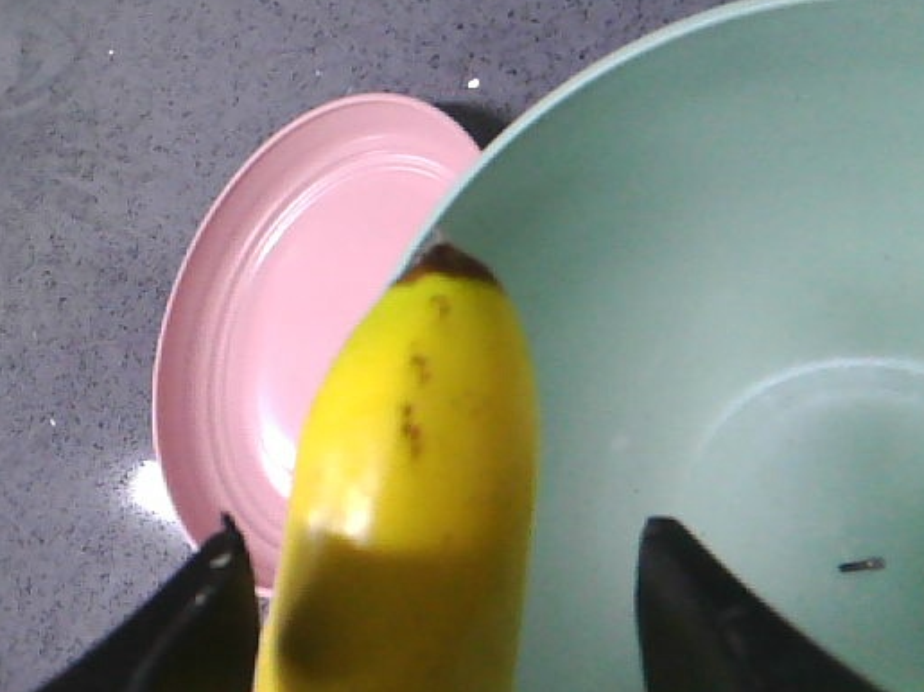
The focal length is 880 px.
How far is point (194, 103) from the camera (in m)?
0.492
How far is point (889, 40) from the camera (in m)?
0.159
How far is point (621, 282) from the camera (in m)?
0.234
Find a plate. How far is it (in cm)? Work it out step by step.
Pixel: (311, 228)
Edges: (181, 518), (385, 93)
Apparent size = sqrt((385 - 181)^2 + (518 - 93)^2) = 471 px
True size ≈ 19.7 cm
Distance = focal length * true size / apparent size = 880 * 19.7 / 471 = 36.8 cm
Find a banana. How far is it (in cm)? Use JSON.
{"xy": [383, 682], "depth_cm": 10.9}
